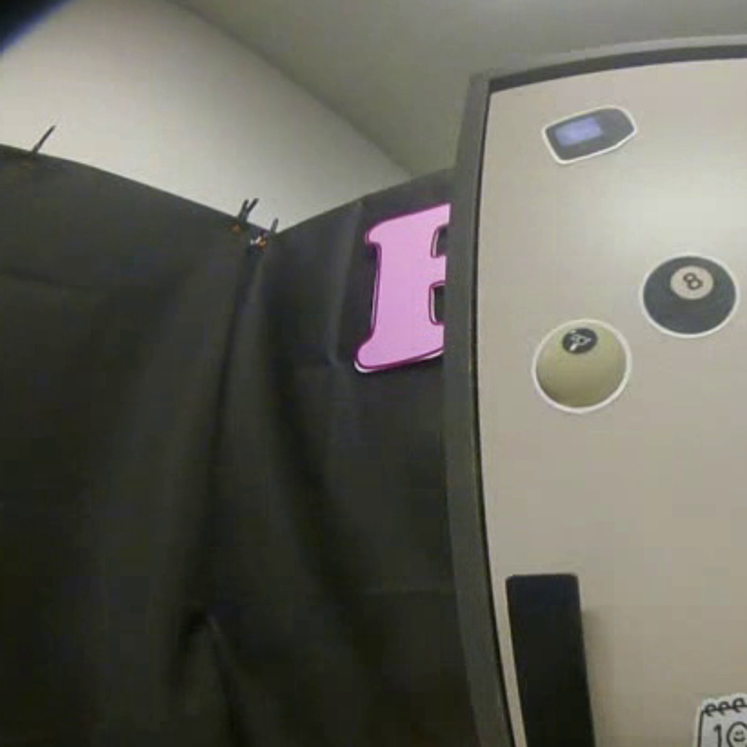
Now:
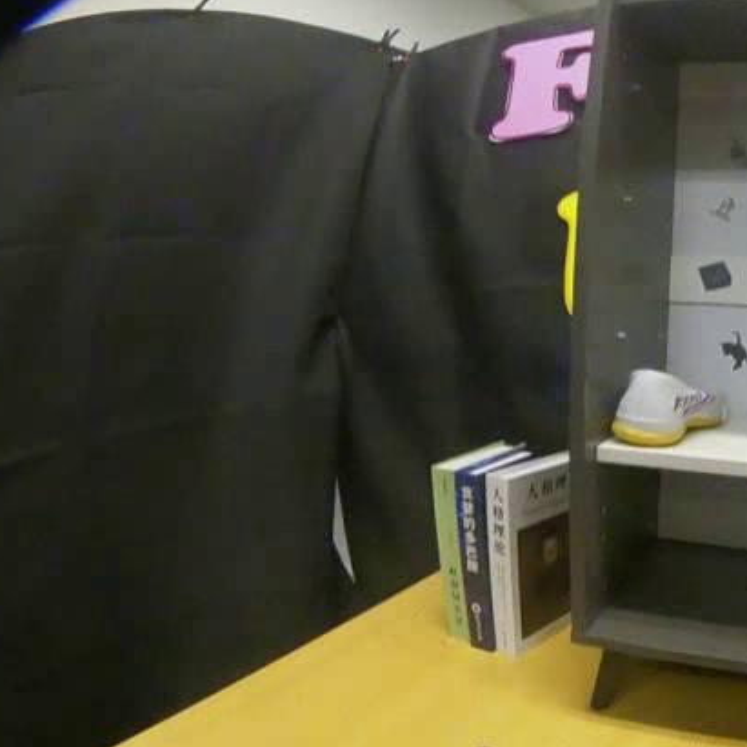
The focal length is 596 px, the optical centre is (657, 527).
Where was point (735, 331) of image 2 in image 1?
hidden
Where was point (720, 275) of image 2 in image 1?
hidden
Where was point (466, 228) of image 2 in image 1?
[339, 507]
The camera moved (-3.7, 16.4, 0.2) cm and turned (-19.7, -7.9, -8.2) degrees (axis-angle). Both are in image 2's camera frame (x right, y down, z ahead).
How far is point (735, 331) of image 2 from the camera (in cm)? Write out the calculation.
In image 1: hidden, so can't triangulate
Estimated depth: about 71.3 cm
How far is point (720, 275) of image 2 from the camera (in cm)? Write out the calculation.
In image 1: hidden, so can't triangulate
Estimated depth: about 68.9 cm
